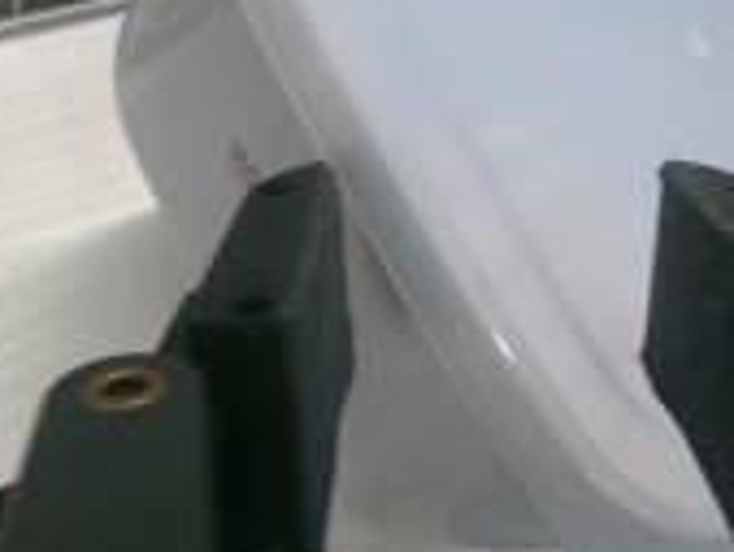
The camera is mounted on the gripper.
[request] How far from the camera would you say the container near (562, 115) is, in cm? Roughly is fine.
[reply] 16 cm
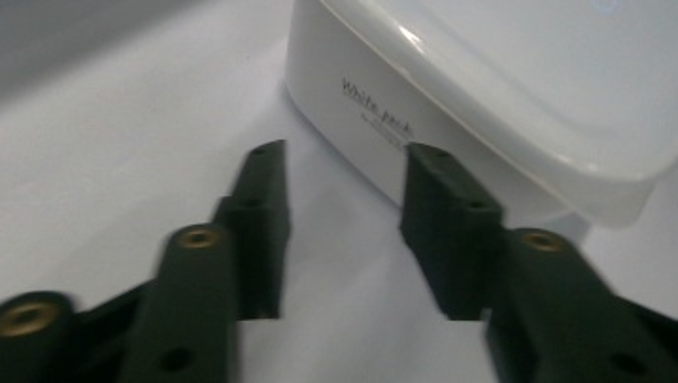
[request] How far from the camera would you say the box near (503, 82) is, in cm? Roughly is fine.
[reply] 9 cm
